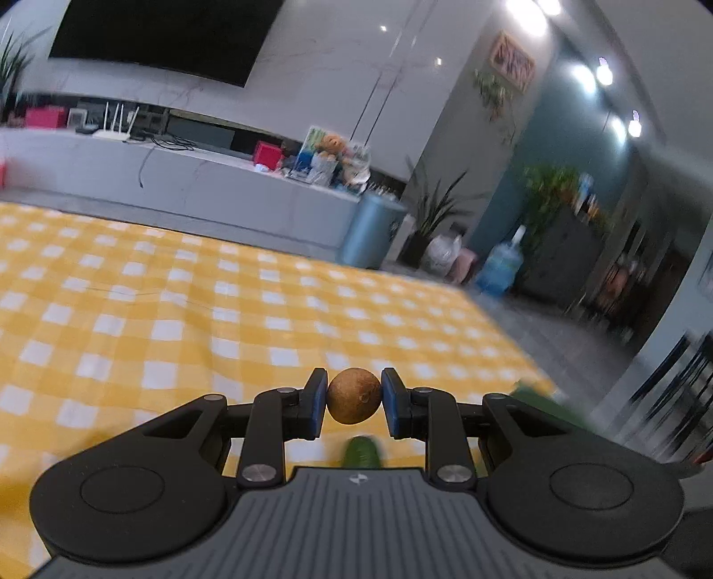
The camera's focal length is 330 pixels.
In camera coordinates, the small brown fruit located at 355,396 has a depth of 12 centimeters.
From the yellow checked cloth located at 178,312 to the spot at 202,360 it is 7 centimeters.
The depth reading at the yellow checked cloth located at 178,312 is 31 centimeters.
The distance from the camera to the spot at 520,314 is 240 centimeters.
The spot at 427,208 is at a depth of 211 centimeters.
